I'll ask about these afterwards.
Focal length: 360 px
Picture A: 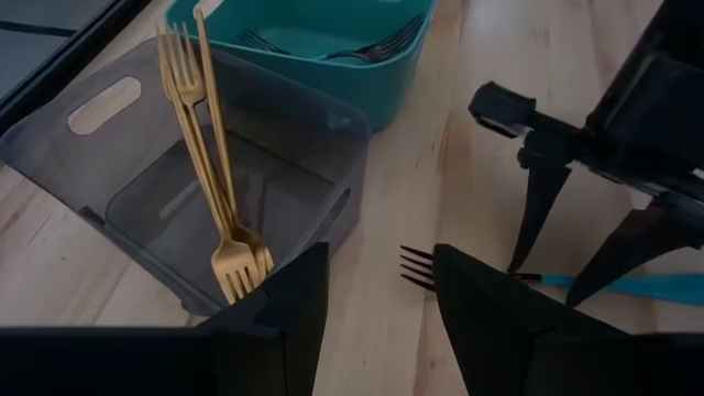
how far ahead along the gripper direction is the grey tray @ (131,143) 174 mm
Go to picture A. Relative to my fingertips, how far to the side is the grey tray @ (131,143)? left 183 mm
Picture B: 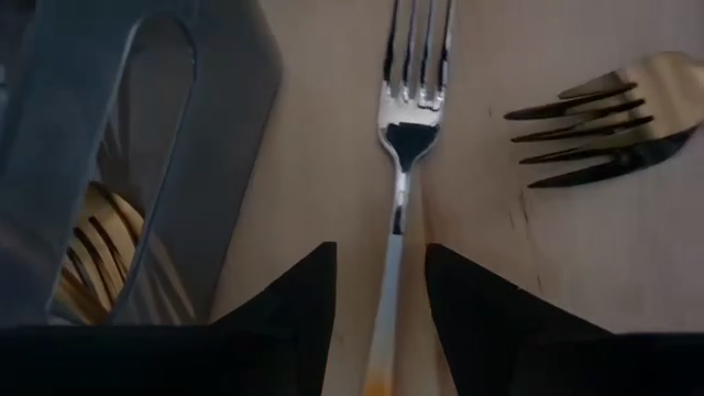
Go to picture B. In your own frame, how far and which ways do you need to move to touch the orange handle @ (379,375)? left 3 mm, then down 29 mm, then back 15 mm
